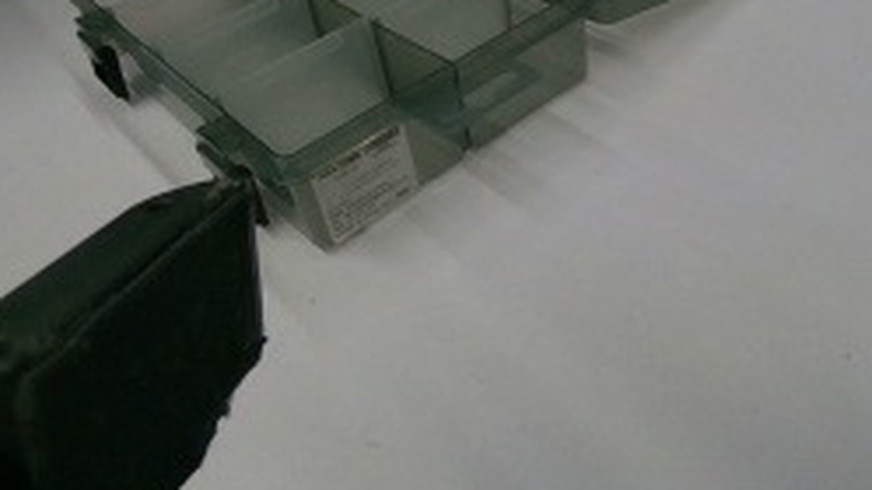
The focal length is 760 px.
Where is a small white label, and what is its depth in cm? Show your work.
Location: (365, 183)
Edges: (324, 210), (408, 154)
Size in pixels = √((408 − 324)² + (210 − 154)²) = 101 px
Physical size ≈ 3.2 cm
Distance = focal length × physical size ÷ size in pixels = 760 × 3.2 ÷ 101 = 24.1 cm
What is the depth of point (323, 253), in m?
0.249
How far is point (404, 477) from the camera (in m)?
0.187
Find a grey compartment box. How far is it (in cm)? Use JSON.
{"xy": [348, 26], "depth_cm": 27.3}
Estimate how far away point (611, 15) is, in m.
0.308
